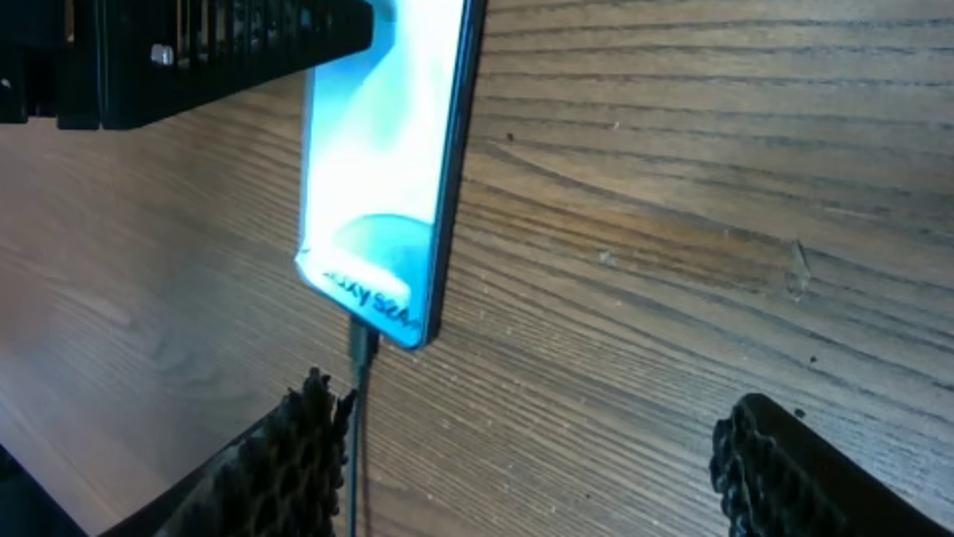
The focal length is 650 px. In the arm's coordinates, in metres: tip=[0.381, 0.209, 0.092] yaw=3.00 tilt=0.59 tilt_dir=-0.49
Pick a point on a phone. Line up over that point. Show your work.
Phone: pixel (388, 96)
Spot straight below the gripper: (749, 241)
Offset right in the image ≈ -0.131 m
Offset up in the image ≈ 0.033 m
Image right, in the arm's axes = (cos(yaw), sin(yaw)) = (cos(3.00), sin(3.00)) = (-0.990, 0.141)
Image up, in the arm's axes = (-sin(yaw), cos(yaw)) = (-0.141, -0.990)
Move = offset right * image right + offset up * image up = -0.131 * (-0.990, 0.141) + 0.033 * (-0.141, -0.990) = (0.125, -0.051) m
Goal = tip + move = (0.381, 0.209) + (0.125, -0.051) = (0.506, 0.158) m
Length of the move = sqrt(0.125^2 + (-0.051)^2) = 0.135 m
Lined up to begin with (within 0.02 m)? 0.135 >= 0.02, so no
